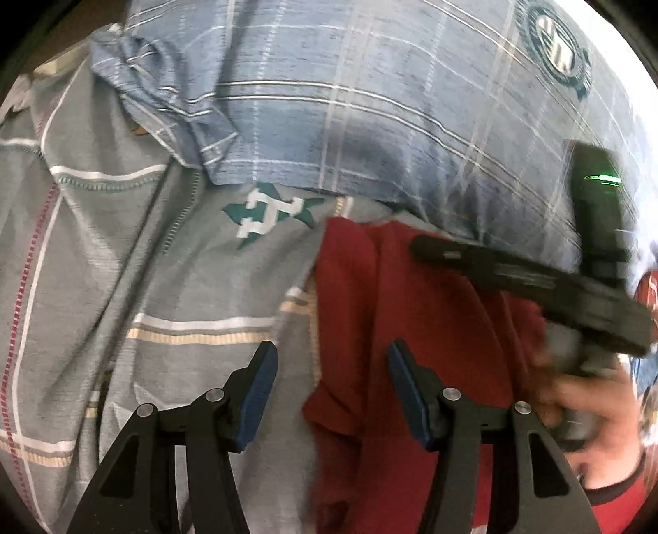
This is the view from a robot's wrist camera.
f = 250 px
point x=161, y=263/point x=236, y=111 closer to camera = Point x=161, y=263
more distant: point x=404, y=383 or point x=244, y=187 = Point x=244, y=187
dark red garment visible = Yep
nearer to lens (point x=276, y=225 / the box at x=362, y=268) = Box not found
